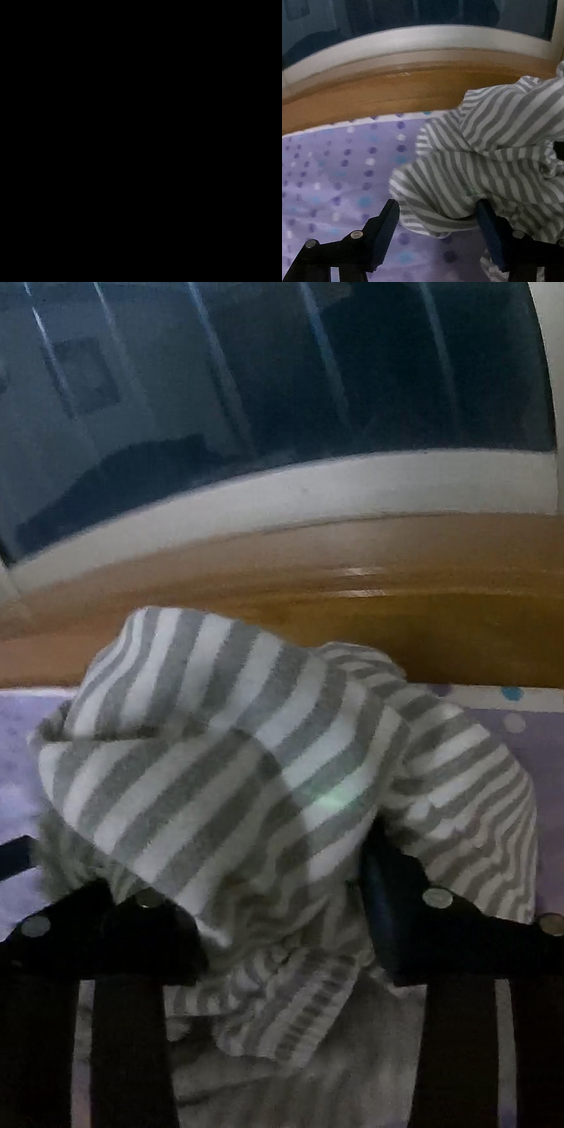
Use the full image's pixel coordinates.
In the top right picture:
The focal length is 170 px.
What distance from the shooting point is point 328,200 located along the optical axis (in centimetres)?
17.9

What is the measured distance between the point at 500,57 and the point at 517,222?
10.51 inches

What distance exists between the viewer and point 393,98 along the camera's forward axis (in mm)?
252

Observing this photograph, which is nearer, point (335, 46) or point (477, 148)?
point (477, 148)

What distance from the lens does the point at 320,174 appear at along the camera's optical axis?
20.7cm

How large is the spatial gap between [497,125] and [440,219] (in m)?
0.088

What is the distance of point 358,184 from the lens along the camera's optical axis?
19.1 centimetres

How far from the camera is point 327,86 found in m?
0.239

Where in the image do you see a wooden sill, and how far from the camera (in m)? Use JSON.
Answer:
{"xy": [384, 94], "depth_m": 0.247}

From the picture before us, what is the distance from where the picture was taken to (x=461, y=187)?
4.62 inches

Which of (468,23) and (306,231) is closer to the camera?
(306,231)

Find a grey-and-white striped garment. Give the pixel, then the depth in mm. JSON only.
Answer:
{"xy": [519, 139], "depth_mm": 109}

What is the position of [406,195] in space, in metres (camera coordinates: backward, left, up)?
(-0.129, 0.014, -0.044)

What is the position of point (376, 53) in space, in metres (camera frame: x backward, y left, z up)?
(-0.295, 0.096, 0.180)

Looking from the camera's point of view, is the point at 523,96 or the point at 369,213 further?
the point at 369,213

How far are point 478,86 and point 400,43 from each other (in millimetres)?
176

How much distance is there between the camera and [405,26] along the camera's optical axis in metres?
0.257

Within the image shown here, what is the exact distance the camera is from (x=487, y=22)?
0.237m

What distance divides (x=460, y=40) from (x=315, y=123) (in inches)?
12.72

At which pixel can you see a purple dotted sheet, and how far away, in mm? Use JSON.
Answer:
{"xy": [316, 180], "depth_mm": 201}
